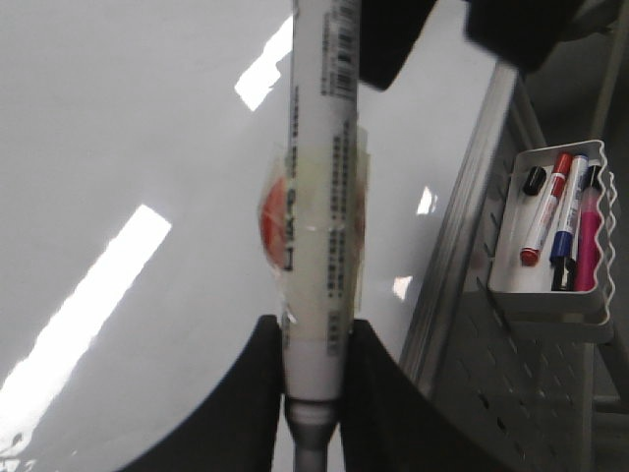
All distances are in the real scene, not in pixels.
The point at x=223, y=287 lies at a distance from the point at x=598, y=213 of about 0.368 m.
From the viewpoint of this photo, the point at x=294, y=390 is 0.102 m away.
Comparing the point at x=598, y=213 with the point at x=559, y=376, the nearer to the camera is the point at x=598, y=213.
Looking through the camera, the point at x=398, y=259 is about 0.273 m away.
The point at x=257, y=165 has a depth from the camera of 0.297 m.
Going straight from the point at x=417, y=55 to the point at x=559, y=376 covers 0.386 m.
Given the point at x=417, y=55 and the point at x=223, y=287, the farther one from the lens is the point at x=417, y=55.
